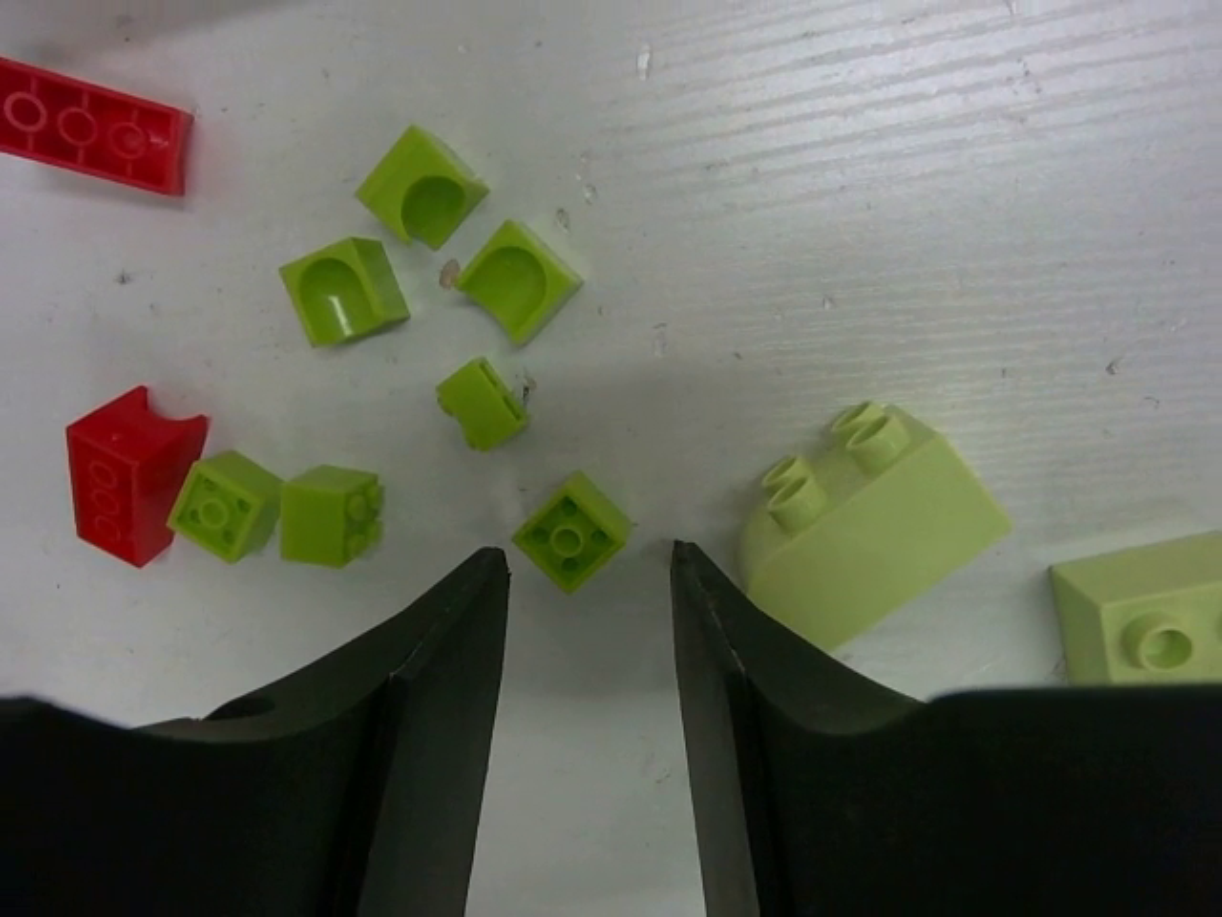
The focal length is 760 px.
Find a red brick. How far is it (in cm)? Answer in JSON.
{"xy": [130, 472], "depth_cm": 14.6}
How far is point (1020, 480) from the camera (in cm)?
14.2
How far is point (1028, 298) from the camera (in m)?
0.135
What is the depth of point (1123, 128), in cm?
12.7
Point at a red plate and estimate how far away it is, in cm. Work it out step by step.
Position in the image: (96, 125)
Edges: (79, 172), (104, 85)
Size in the image = sqrt((104 - 79)**2 + (172 - 85)**2) = 91 px
Actual size ~ 1.6 cm
Depth = focal length * actual size / size in the image = 760 * 1.6 / 91 = 13.4 cm
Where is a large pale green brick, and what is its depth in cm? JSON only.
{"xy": [869, 516], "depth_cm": 11.6}
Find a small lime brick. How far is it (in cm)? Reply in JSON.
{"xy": [573, 532], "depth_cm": 14.7}
